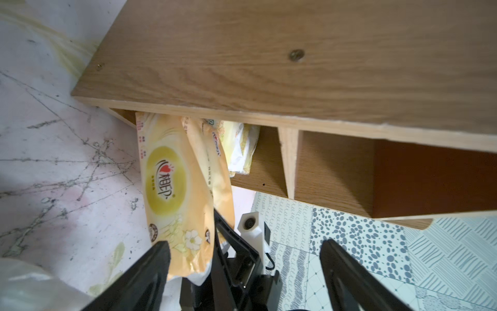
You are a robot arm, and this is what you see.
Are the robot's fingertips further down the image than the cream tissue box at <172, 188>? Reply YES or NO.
YES
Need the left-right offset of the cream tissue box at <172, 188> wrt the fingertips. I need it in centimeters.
5.3 to the left
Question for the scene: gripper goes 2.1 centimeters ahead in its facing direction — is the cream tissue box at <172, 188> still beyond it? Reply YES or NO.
YES
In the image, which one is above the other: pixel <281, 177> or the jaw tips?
pixel <281, 177>
